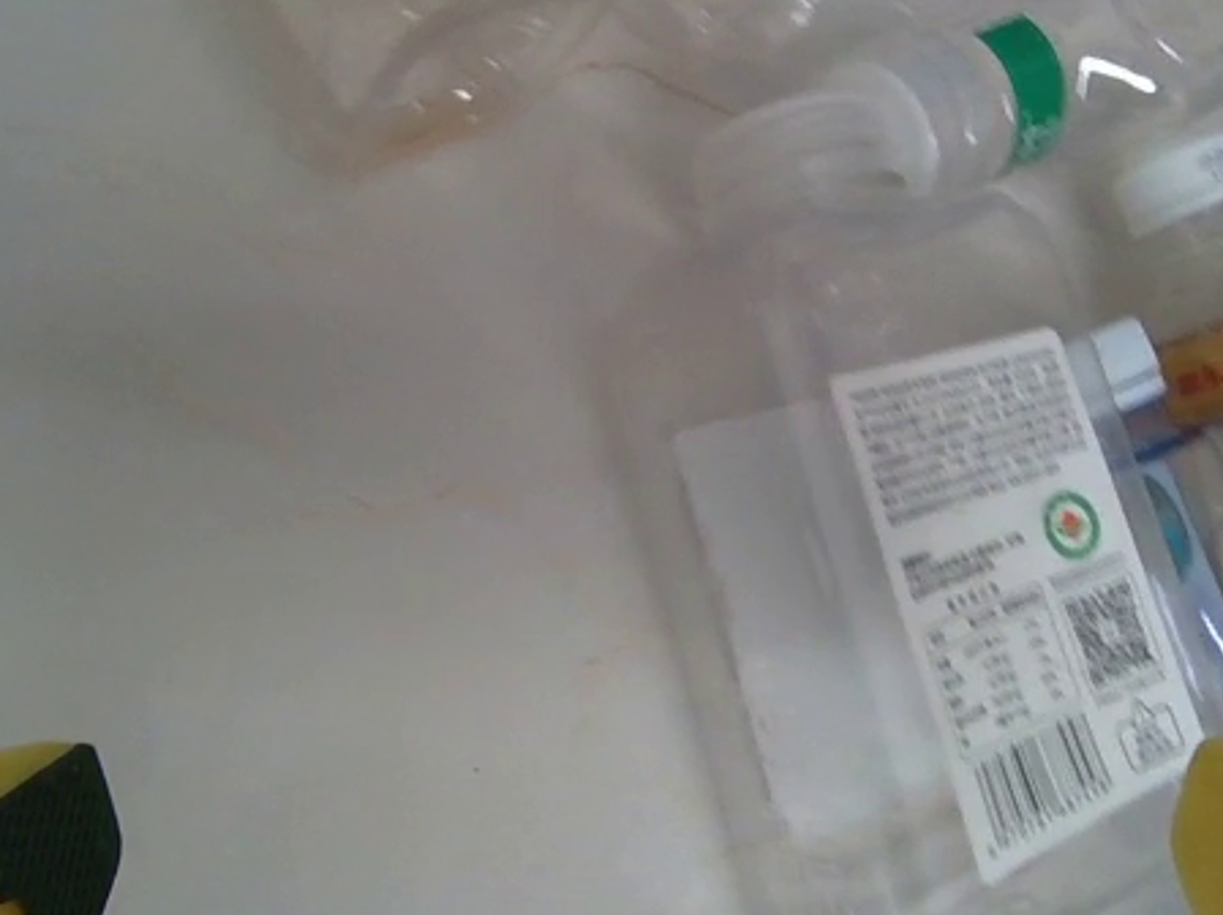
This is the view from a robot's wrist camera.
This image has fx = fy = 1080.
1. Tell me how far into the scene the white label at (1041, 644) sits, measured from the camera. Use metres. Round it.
0.19
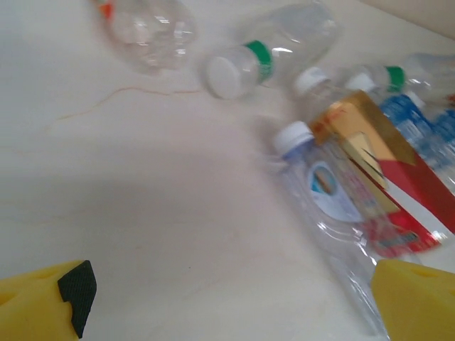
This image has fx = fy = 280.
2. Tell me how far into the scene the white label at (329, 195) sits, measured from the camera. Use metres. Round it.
0.25
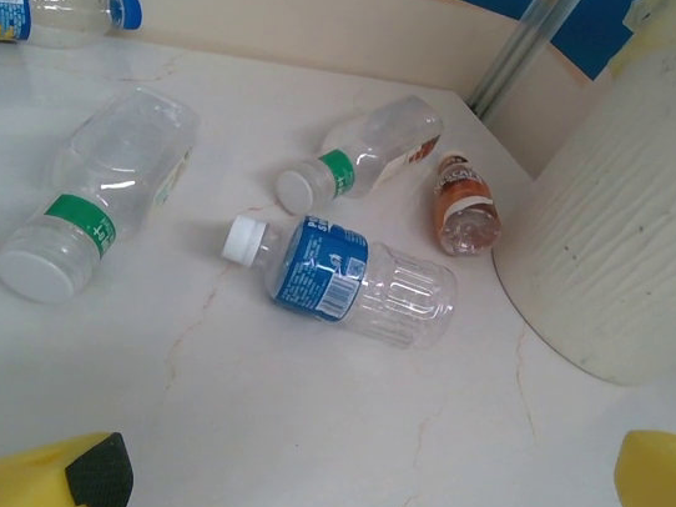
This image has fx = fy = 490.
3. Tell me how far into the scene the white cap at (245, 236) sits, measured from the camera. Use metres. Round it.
0.31
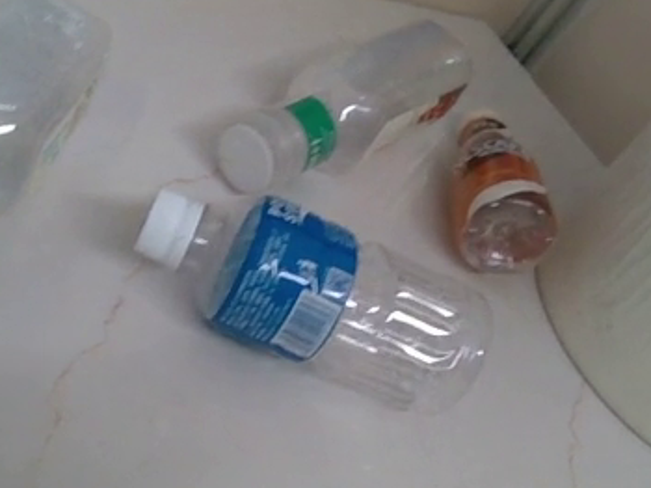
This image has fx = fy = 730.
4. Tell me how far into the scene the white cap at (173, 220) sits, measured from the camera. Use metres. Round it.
0.30
